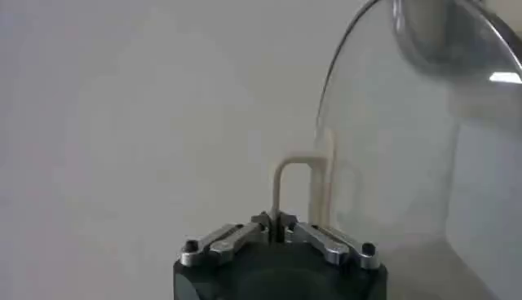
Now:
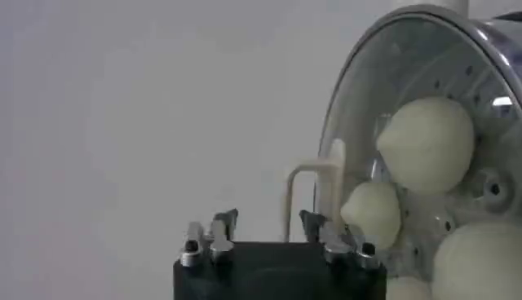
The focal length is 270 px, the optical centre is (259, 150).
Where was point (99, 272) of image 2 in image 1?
[171, 140]
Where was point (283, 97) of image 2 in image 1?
out of view
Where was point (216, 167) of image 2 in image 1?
[262, 13]
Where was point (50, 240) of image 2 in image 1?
[122, 116]
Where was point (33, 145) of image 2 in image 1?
[81, 24]
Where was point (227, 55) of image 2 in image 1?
out of view
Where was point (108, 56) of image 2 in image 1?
out of view
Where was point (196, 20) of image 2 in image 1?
out of view
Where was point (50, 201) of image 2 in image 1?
[111, 79]
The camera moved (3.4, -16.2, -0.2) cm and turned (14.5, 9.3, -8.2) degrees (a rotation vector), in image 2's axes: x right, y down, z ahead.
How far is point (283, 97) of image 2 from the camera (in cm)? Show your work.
In image 1: out of view, so can't triangulate
Depth by eye ≈ 54.6 cm
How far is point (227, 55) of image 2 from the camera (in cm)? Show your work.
In image 1: out of view, so can't triangulate
Depth by eye ≈ 53.8 cm
